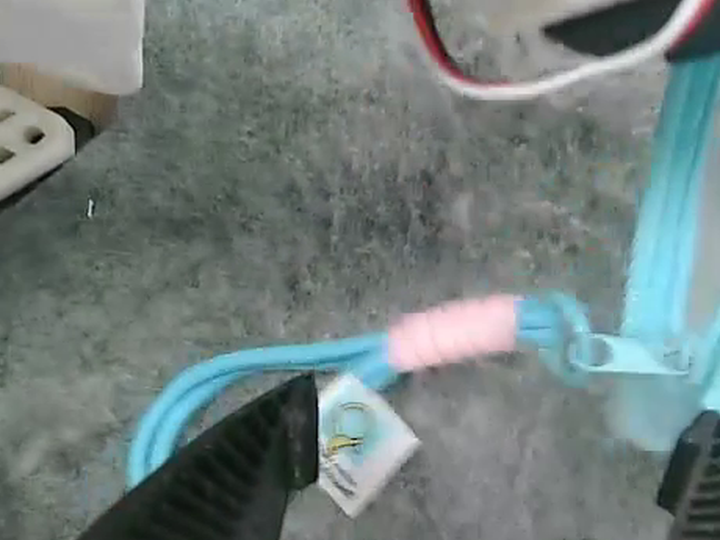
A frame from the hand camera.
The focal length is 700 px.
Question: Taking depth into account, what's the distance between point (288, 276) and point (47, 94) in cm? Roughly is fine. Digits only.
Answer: 8

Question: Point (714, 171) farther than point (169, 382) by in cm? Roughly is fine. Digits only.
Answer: 4

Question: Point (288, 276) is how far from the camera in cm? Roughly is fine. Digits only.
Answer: 22

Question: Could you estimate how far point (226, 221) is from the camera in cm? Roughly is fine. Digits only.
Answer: 22

